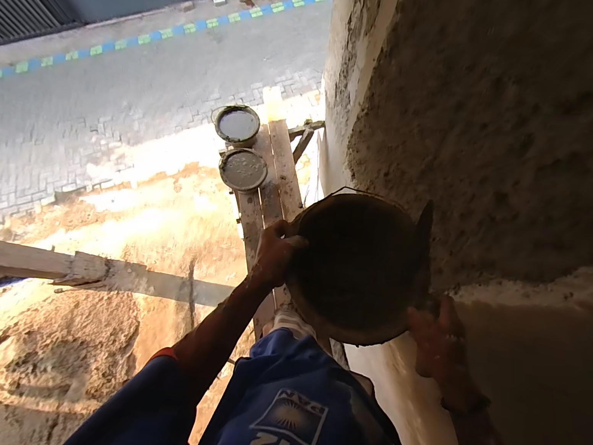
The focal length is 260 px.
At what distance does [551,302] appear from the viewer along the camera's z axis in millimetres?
461

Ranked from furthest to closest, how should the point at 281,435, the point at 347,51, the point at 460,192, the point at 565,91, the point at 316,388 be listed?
1. the point at 347,51
2. the point at 460,192
3. the point at 565,91
4. the point at 316,388
5. the point at 281,435

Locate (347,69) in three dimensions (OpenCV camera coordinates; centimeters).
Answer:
(23.6, -71.4, 120.9)

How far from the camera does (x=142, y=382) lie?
11.31 inches

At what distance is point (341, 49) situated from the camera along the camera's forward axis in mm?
1215

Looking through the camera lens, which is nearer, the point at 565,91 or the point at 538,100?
the point at 565,91

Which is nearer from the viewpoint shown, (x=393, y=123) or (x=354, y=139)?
(x=393, y=123)

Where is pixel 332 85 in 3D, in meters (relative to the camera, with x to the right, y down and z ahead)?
(0.194, -0.747, 1.409)

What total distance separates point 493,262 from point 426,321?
30.9cm

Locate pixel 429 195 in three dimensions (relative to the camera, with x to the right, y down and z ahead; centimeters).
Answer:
(39.6, -8.0, 77.1)

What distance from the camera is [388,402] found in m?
1.592

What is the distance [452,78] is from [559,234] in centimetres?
38.8

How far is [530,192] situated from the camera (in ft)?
1.494

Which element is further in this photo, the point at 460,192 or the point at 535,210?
the point at 460,192

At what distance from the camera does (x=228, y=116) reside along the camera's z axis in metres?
1.467

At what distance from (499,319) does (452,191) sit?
310 mm

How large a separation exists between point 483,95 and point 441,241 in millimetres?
382

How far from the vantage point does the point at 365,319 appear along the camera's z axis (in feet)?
1.824

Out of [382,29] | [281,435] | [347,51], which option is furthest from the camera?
[347,51]

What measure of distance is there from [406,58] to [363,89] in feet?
1.128

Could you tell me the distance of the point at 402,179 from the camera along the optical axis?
0.931 meters

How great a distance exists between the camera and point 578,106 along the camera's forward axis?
1.209 feet

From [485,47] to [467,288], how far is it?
546 mm
